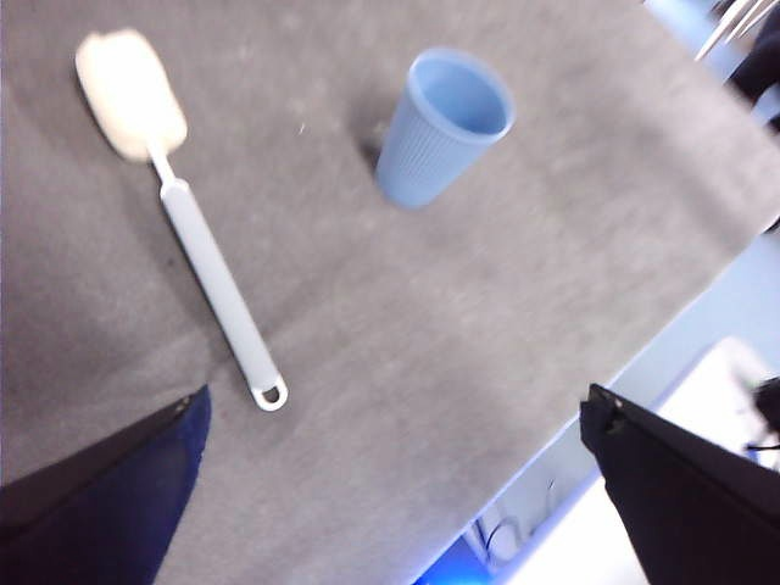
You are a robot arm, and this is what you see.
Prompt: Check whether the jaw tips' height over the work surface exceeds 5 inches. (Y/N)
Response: Y

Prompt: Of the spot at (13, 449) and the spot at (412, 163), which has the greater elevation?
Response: spot at (412, 163)

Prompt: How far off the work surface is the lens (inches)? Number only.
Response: 13.6

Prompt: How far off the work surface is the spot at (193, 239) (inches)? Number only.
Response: 0.6

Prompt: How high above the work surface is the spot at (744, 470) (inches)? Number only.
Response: 11.3

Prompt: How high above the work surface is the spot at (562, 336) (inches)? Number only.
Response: 0.0

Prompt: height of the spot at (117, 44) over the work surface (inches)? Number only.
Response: 1.8

